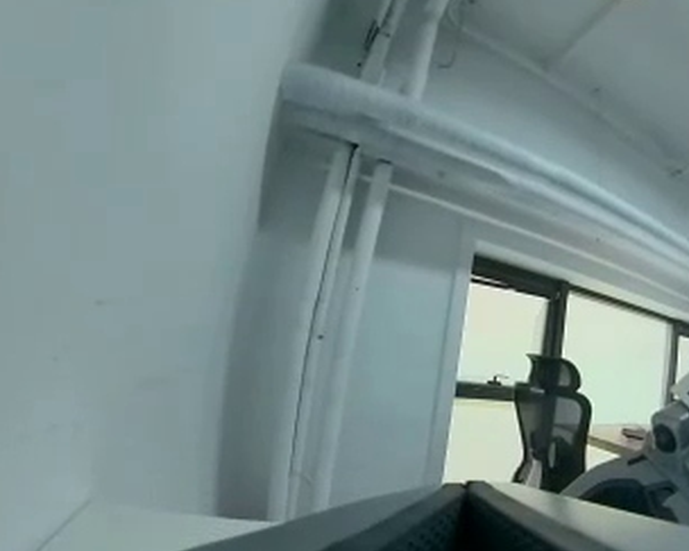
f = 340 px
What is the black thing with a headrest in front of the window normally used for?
It is a chair, normally used for sitting on, such as while working at a desk.
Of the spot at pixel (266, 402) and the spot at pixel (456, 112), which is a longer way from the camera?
the spot at pixel (456, 112)
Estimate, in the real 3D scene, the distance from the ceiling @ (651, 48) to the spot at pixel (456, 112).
4.6 ft
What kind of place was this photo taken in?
Indoors, in an office-like room
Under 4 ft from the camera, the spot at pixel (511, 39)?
nope
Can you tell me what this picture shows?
It shows a tilted view of a room corner with white walls and pipes, a dark-framed window, and a black mesh office chair in front of it.
